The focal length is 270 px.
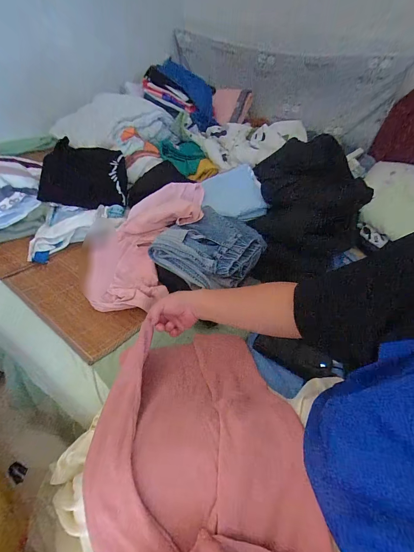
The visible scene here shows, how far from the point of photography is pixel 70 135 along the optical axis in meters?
1.333

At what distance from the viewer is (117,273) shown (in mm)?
701

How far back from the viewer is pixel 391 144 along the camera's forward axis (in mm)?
1497

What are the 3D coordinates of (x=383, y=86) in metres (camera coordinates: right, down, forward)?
(1.103, -1.181, 1.673)

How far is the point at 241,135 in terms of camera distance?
1.271 m

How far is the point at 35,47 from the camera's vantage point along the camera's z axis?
3.500ft

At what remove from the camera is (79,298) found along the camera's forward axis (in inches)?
26.60

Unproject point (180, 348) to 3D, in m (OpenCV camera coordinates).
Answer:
(-0.056, 0.154, 0.569)

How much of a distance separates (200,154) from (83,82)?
60.6cm

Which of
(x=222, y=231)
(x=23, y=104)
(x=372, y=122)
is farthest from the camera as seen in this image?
(x=372, y=122)

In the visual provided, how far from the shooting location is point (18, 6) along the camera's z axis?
3.096ft

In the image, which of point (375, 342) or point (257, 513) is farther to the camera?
point (375, 342)

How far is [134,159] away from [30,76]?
624mm

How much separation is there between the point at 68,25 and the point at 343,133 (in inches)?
64.61

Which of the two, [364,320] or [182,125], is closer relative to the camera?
[364,320]

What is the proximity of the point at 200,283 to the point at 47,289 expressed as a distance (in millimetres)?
400

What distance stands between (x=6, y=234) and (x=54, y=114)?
813mm

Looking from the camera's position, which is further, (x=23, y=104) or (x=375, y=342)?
(x=23, y=104)

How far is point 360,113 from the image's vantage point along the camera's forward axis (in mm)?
1777

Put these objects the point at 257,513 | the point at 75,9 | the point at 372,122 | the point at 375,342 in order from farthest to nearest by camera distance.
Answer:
the point at 372,122 > the point at 75,9 > the point at 375,342 > the point at 257,513

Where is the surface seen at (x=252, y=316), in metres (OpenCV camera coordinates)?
(0.079, 0.070, 0.466)

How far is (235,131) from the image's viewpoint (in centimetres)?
129.4

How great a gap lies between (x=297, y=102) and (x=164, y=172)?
121.7cm
